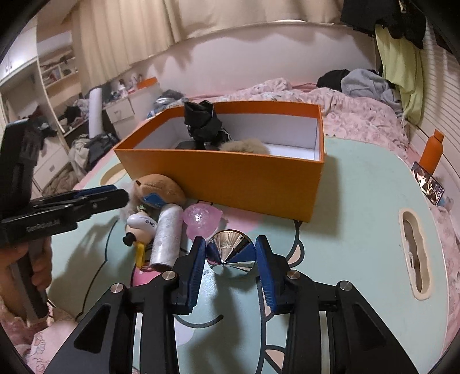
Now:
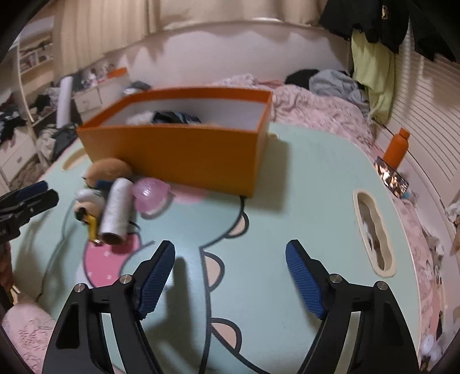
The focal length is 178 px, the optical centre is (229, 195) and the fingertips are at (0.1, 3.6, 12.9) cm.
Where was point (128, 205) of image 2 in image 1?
[179, 233]
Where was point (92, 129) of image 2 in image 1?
[132, 150]
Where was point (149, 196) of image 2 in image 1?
[201, 223]
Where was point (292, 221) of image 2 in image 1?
[349, 249]
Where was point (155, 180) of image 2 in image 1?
[207, 206]
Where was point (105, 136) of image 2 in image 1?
[146, 157]
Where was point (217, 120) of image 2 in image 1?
[265, 136]
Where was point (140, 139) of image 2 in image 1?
[187, 161]
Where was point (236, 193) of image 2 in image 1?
[292, 218]
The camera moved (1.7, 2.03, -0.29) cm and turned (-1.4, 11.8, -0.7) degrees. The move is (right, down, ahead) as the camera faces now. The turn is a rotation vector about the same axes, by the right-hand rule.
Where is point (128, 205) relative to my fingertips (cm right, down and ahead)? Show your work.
In image 1: (179, 233)
Lens distortion: large, but it has little effect on this depth
Without the rotation = (179, 233) rotated by (1.4, -11.8, 0.7) degrees = (136, 231)
Parallax in y = 231 - 205 = 26 px
Pixels from centre = 231 - 195 = 36 px
Depth = (focal length * move down - pixels from centre * move ahead) / parallax = (178 * 2.03 - 36 * (-0.29)) / 26 = (361.34 - (-10.44)) / 26 = 371.78 / 26 = 14.3 cm
Right of the camera ~ -9.2 cm
Down from the camera ~ 0.9 cm
Offset = (right, down, depth) - fingertips = (-9.2, 0.9, 14.3) - (0.1, 3.6, 12.9) = (-9.3, -2.7, 1.4) cm
Between the fingers? no
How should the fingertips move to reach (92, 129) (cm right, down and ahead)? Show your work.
In image 1: (132, 150)
Lens distortion: too large to triangulate
Estimated depth ~ 15.3 cm
Right of the camera ~ -16.4 cm
Down from the camera ~ -7.9 cm
Offset = (right, down, depth) - fingertips = (-16.4, -7.9, 15.3) - (0.1, 3.6, 12.9) = (-16.5, -11.5, 2.4) cm
Between the fingers? no
